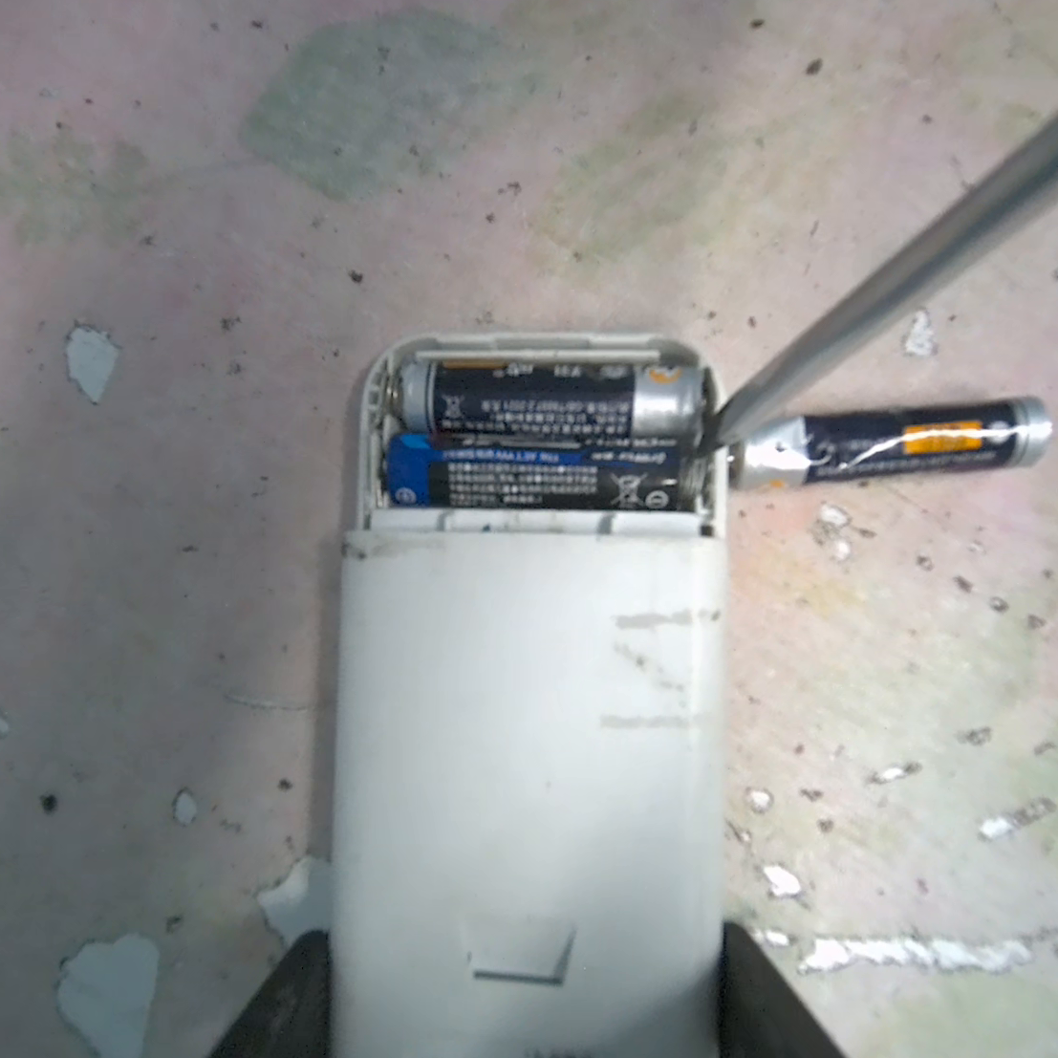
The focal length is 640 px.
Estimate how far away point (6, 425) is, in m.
0.113
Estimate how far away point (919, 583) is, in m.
0.099
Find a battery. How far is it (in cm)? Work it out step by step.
Pixel: (970, 437)
Endpoints: (731, 457), (1053, 428)
Apparent size = √((1053 - 731)² + (457 - 428)²) = 323 px
Physical size ≈ 4.6 cm
Distance = focal length × physical size / apparent size = 640 × 4.6 / 323 = 9.1 cm
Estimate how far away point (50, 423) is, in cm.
11.3
